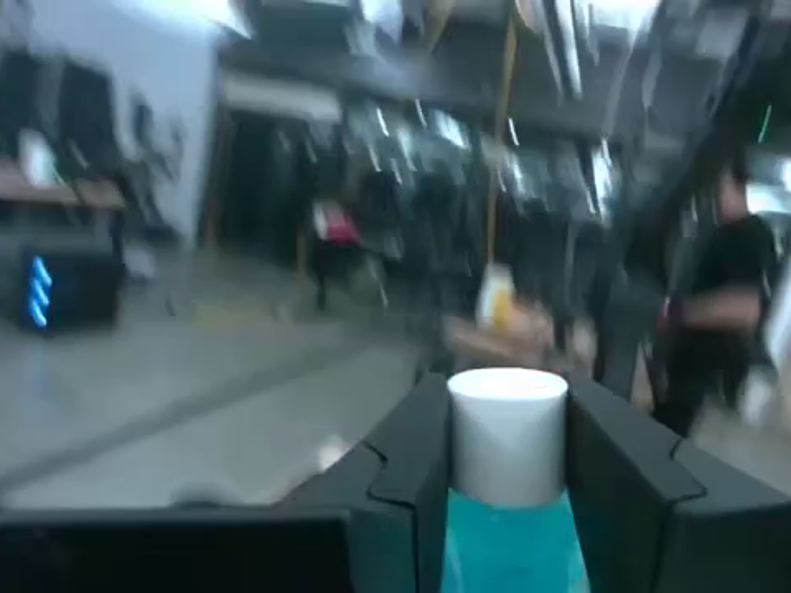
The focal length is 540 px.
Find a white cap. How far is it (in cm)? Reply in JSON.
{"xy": [506, 432], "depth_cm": 9.1}
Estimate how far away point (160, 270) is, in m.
4.897
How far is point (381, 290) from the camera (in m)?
5.045
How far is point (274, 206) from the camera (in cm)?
518.8
